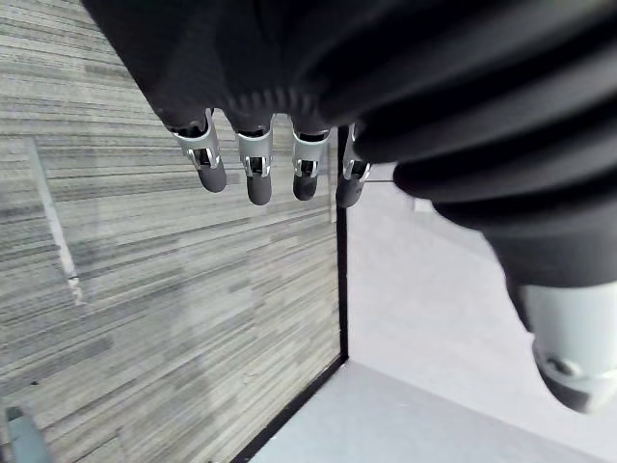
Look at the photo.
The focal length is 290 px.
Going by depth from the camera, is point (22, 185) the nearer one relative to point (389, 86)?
no
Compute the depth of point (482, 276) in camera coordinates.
Estimated at 1048 millimetres.
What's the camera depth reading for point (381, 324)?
1348 millimetres from the camera.
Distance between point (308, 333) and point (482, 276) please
About 666 millimetres apart.
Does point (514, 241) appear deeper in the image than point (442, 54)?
yes
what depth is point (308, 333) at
About 1078 millimetres.
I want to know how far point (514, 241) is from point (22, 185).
The distance is about 630 millimetres.
